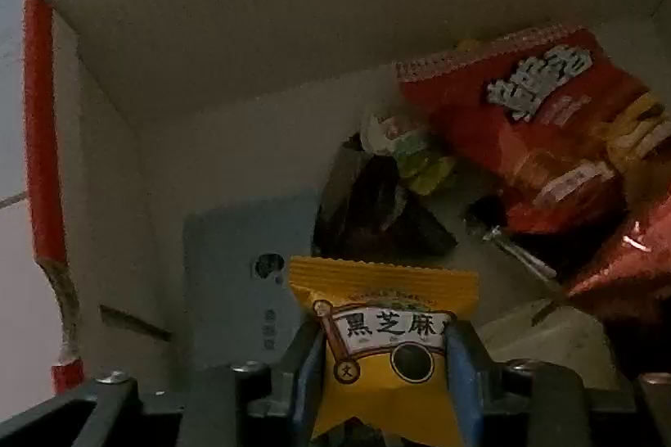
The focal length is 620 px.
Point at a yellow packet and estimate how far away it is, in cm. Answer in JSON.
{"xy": [385, 316], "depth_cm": 14.4}
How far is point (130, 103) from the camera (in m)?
0.24
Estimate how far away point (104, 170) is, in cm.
20.1
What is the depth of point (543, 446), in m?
0.08
